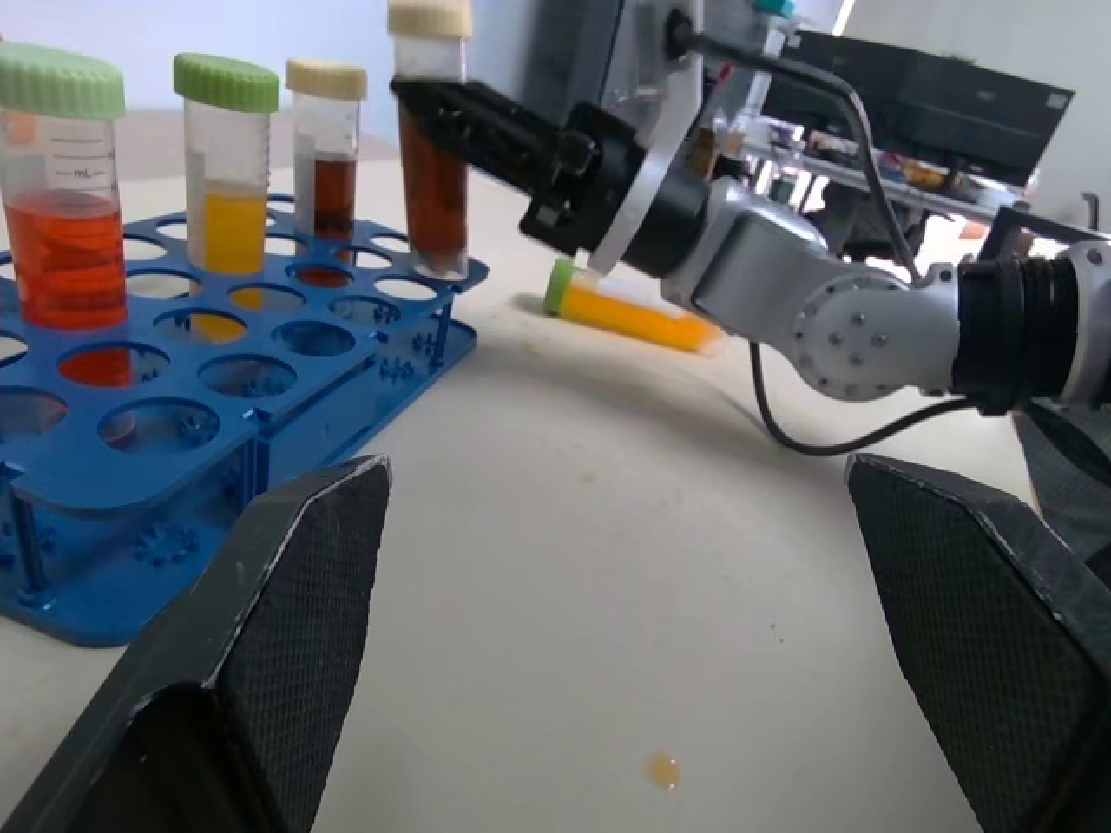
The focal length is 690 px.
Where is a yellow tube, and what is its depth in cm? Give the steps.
Pixel: (587, 299)
Endpoints: (549, 283), (711, 344)
Apparent size = √((711 − 549)² + (344 − 283)²) = 173 px
Real size ≈ 10.9 cm
Depth = focal length × real size / apparent size = 690 × 10.9 / 173 = 43.5 cm
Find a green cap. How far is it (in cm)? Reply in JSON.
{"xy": [47, 82], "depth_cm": 17.1}
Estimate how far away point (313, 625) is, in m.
0.07
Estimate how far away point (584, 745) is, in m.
0.17
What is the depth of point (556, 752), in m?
0.17
